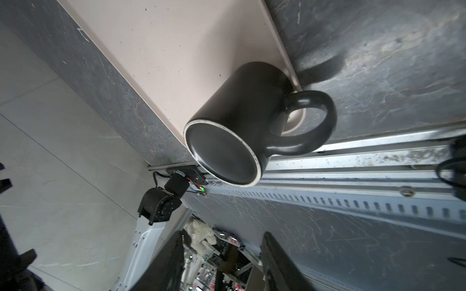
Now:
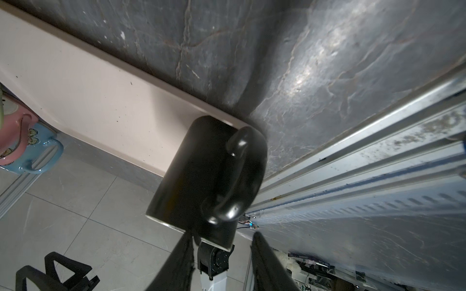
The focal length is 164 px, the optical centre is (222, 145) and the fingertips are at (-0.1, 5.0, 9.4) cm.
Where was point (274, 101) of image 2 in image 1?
[339, 84]
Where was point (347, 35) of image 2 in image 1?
[435, 64]
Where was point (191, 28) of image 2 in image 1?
out of view
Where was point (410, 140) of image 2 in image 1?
[394, 158]
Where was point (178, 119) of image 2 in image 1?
[233, 49]
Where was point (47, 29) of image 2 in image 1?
out of view
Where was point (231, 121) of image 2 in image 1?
[297, 81]
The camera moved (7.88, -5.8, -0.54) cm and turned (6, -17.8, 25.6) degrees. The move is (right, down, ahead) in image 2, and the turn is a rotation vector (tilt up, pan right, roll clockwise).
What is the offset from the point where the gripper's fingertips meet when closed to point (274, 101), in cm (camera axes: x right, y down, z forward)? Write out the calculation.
Match in image 1: (339, 84)
Lens distortion: small
Without the rotation = (339, 84) rotated by (-6, 17.8, -25.6) degrees = (378, 21)
Parallax in x = 378 - 274 = 104 px
Pixels from centre = 378 - 222 = 156 px
Depth = (focal length * move right - pixels from centre * move ahead) / parallax = (164 * 7.88 - 156 * (-0.54)) / 104 = (1292.32 - (-84.24)) / 104 = 1376.56 / 104 = 13.2 cm
Right of the camera: about 4.2 cm
Down from the camera: about -3.3 cm
From the fingertips = (right, down, depth) - fingertips = (4.2, -3.3, 13.2) - (-0.1, 5.0, 9.4) = (4.3, -8.3, 3.8) cm
Would closing now pinch that exact spot? no
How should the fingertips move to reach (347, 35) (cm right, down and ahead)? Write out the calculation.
Match in image 1: (435, 64)
Lens distortion: small
Without the rotation = (435, 64) rotated by (-6, 17.8, -25.6) degrees = (520, -93)
Parallax in x = 520 - 347 = 173 px
Pixels from centre = 520 - 222 = 298 px
Depth = (focal length * move right - pixels from centre * move ahead) / parallax = (164 * 7.88 - 298 * (-0.54)) / 173 = (1292.32 - (-160.92)) / 173 = 1453.24 / 173 = 8.4 cm
Right of the camera: about 6.4 cm
Down from the camera: about -5.3 cm
From the fingertips = (right, down, depth) - fingertips = (6.4, -5.3, 8.4) - (-0.1, 5.0, 9.4) = (6.5, -10.3, -1.0) cm
Would closing now pinch that exact spot? no
